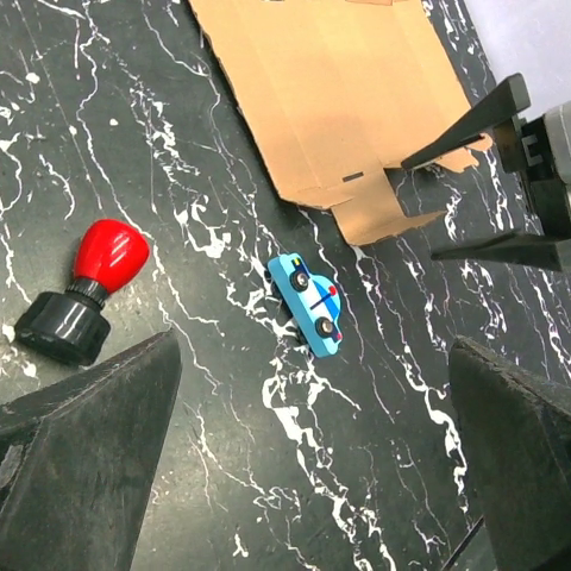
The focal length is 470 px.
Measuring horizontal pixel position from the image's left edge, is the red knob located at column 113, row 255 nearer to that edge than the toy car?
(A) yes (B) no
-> A
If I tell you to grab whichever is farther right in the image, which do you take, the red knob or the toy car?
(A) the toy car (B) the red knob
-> A
